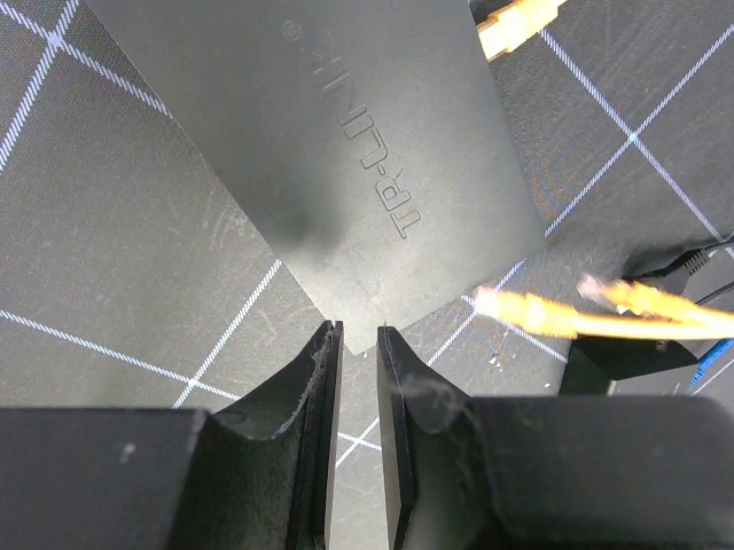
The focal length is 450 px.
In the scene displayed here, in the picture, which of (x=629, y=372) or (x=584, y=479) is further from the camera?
(x=629, y=372)

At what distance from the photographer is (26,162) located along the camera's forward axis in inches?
6.21

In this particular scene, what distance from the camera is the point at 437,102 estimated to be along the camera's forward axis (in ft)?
0.51

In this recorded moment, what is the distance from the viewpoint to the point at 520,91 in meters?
0.19

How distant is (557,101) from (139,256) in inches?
7.41

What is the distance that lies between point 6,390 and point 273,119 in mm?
174

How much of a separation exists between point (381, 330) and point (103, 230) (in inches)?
4.71

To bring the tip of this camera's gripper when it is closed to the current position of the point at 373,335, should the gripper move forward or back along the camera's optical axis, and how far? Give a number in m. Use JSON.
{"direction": "forward", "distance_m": 0.049}

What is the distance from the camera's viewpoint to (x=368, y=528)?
0.31 meters

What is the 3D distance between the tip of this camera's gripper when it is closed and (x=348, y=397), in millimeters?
110

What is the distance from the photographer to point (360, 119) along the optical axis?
15.2cm

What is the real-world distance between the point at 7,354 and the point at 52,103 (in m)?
0.11

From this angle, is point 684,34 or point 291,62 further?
point 684,34

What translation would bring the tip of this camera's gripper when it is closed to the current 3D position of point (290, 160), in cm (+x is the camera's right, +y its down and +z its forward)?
(-2.3, -5.8, 0.4)

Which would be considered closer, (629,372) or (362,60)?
(362,60)

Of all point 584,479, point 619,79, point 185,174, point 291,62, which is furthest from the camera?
point 619,79

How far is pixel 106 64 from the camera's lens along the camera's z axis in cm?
14.9

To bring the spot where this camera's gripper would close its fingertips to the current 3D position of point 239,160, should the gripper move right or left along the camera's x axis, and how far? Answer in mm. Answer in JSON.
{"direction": "left", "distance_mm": 40}

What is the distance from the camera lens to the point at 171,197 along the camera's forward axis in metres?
0.17

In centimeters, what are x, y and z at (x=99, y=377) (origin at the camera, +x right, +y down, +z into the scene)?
(-12.5, 4.6, 20.7)

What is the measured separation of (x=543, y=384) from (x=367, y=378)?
11.6cm

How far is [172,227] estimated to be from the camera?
0.18 meters

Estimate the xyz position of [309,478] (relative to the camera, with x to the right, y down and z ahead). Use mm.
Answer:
(-8, 27, 61)

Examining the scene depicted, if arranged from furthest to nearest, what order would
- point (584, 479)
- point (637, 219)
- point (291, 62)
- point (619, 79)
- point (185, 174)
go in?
1. point (637, 219)
2. point (619, 79)
3. point (185, 174)
4. point (291, 62)
5. point (584, 479)

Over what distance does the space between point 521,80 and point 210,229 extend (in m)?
0.14

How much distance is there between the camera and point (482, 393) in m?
0.27

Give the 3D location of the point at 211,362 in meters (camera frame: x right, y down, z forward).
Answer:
(-0.076, 0.041, 0.217)
